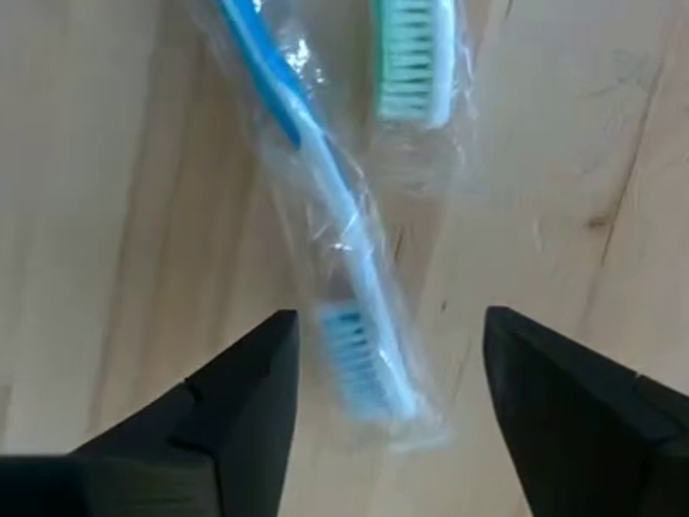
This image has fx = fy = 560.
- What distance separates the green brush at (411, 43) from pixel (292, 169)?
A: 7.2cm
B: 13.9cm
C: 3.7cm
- C
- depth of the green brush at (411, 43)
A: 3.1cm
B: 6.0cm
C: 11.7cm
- C
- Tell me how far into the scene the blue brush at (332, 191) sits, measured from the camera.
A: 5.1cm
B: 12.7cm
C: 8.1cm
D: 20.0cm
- B
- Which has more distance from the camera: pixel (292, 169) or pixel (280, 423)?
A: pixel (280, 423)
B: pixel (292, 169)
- B
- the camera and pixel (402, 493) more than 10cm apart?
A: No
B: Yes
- B
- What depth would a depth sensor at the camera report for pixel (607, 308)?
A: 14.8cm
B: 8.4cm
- A
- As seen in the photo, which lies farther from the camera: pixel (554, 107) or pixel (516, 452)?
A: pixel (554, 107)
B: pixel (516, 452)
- A
